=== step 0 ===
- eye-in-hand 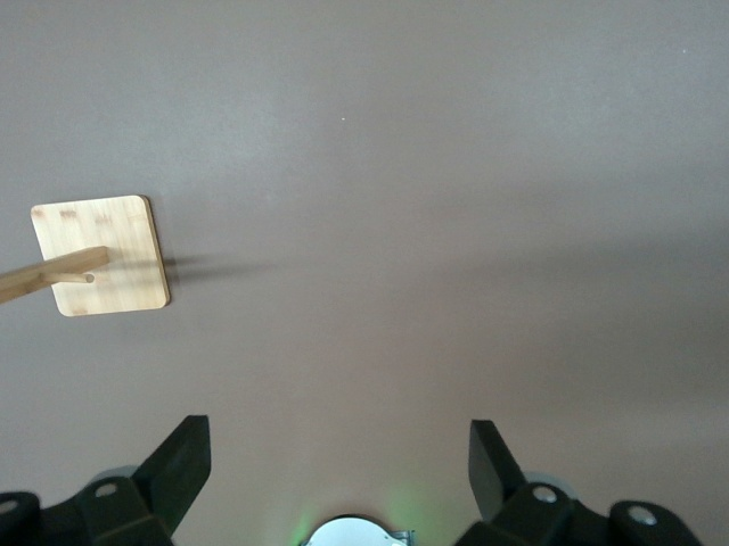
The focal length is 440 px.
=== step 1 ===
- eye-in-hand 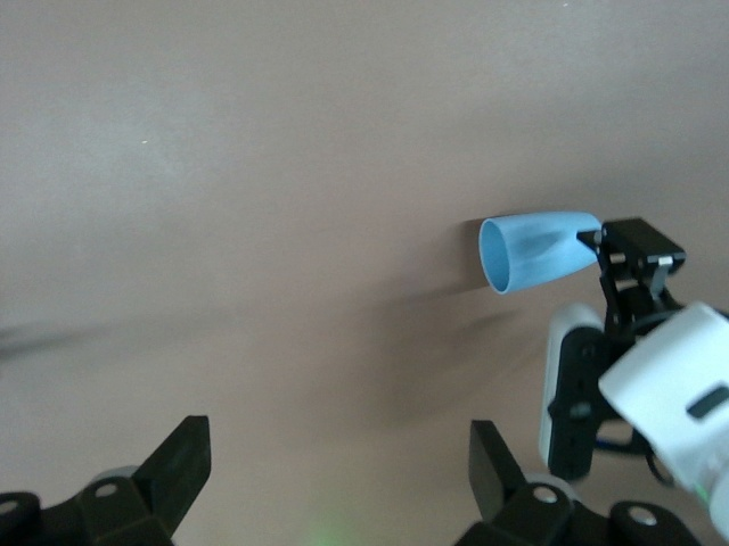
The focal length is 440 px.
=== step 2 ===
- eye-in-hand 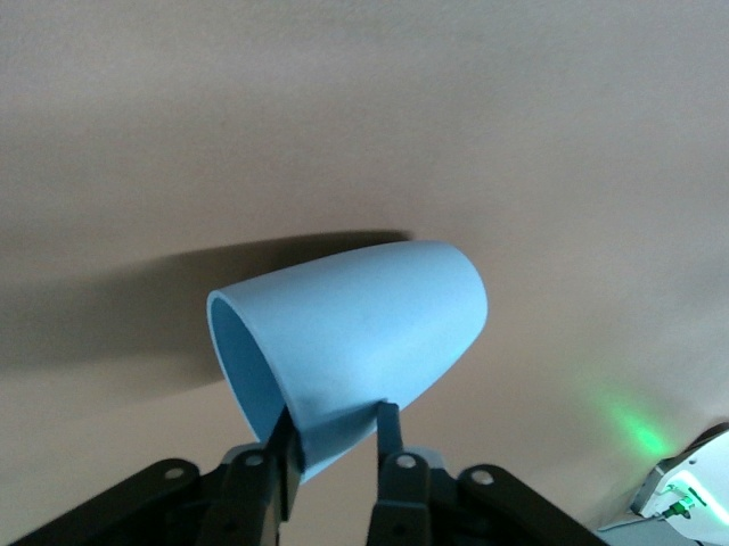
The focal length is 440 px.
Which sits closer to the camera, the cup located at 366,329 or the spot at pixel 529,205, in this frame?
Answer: The cup located at 366,329.
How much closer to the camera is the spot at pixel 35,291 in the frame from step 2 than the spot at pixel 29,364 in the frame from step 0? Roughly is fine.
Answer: 50 centimetres.
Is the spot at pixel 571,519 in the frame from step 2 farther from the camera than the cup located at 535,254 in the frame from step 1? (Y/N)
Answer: N.
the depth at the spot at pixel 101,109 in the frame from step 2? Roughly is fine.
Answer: Roughly 14 centimetres.
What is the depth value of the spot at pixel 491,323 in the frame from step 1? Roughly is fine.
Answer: Roughly 52 centimetres.
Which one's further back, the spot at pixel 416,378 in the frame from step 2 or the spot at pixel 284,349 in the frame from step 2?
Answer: The spot at pixel 416,378 in the frame from step 2.
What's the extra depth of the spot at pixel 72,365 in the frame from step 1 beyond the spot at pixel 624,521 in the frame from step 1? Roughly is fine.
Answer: Roughly 42 centimetres.
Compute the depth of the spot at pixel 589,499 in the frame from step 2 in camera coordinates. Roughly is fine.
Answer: Roughly 62 centimetres.
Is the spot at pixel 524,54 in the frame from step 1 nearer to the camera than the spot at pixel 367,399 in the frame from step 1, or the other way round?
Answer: The spot at pixel 524,54 in the frame from step 1.
